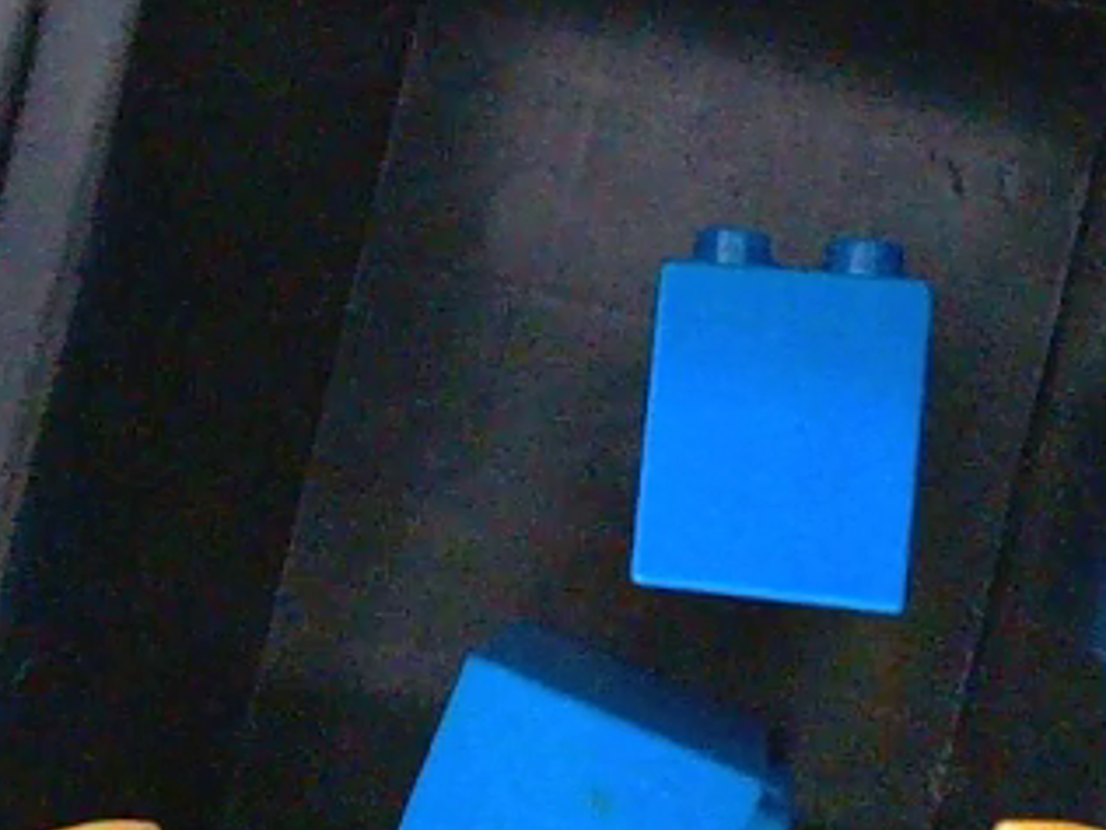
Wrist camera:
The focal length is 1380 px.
Prompt: The blue brick located at (785, 372) — how wide is it in reality? A rough figure will do.
Response: 3 cm

Prompt: What depth would a depth sensor at the camera report for the blue brick located at (785, 372)?
[A] 16 cm [B] 31 cm
Response: A

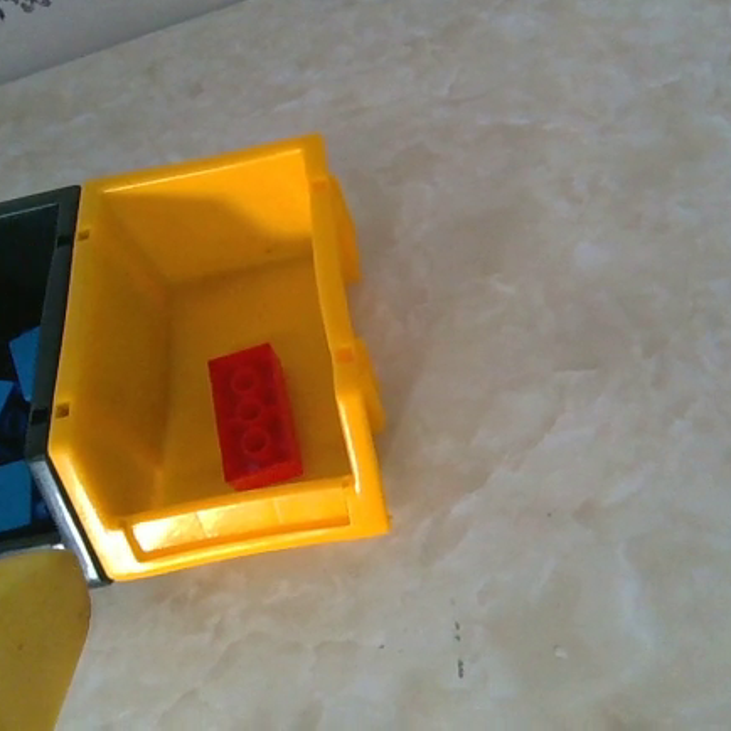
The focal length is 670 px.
Prompt: The yellow-orange bin located at (213, 258) — how wide is it in reality?
[A] 24 cm [B] 12 cm
Response: B

Prompt: What depth would a depth sensor at the camera report for the yellow-orange bin located at (213, 258)?
[A] 13 cm [B] 26 cm [C] 37 cm [D] 18 cm
Response: C

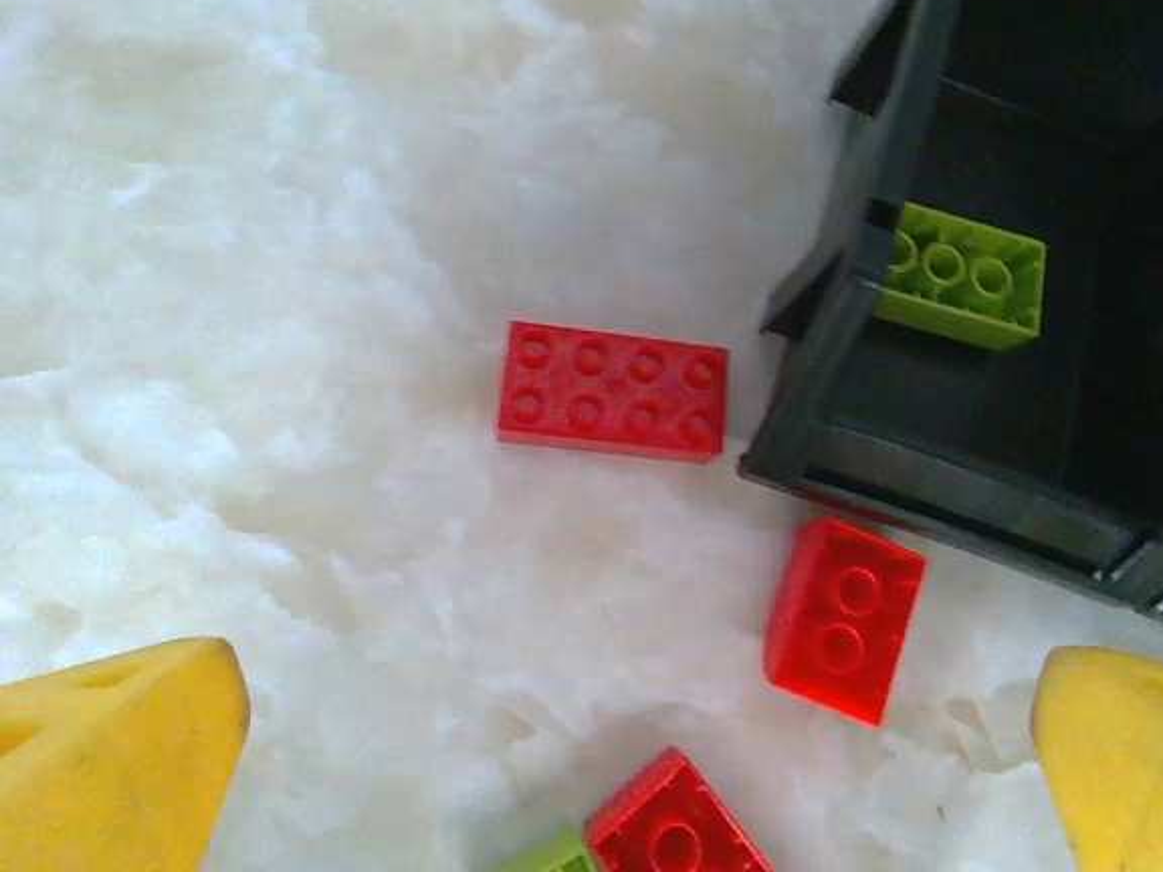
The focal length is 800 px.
Prompt: The small red studded brick located at (580, 388) — how wide is it in reality?
[A] 2 cm [B] 3 cm
Response: B

Prompt: What depth would a depth sensor at the camera report for the lime green lego located at (966, 281)?
[A] 111 cm [B] 24 cm [C] 52 cm
Response: B

